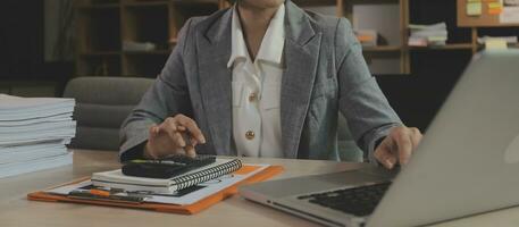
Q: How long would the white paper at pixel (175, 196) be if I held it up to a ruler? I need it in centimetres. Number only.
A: 28.2
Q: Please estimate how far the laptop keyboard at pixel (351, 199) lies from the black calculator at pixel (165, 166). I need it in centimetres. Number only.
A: 27.9
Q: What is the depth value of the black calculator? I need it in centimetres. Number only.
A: 123.9
